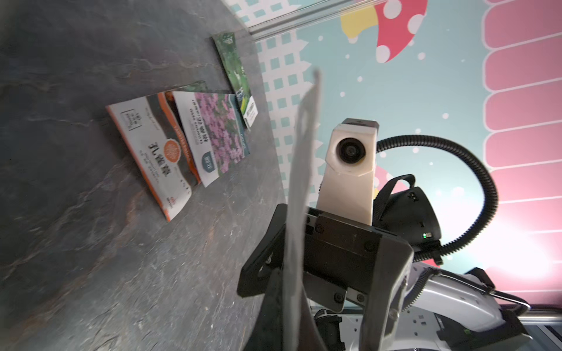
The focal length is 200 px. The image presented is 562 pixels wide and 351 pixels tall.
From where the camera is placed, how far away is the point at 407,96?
59.6 cm

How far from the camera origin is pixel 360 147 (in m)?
0.151

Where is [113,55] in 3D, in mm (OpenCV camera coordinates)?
(-148, -94, 171)

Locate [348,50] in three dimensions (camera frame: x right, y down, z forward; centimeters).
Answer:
(20.0, -34.4, 60.2)

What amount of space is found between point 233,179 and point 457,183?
69.3cm

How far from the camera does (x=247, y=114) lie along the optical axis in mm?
454

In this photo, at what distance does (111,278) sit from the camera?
0.146 m

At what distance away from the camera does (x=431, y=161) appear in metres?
0.620

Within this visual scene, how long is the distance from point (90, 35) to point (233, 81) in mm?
256

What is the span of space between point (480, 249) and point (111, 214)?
956mm

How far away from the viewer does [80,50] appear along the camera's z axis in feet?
0.482

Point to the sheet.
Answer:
(299,194)

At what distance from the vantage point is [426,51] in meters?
0.563

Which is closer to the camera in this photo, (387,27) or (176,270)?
(176,270)

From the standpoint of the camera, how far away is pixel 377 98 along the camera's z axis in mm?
614

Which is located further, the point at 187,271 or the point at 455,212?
the point at 455,212

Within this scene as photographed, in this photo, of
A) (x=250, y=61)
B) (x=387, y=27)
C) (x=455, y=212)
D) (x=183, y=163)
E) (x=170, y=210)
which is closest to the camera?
(x=170, y=210)

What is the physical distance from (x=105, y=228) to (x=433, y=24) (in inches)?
31.60
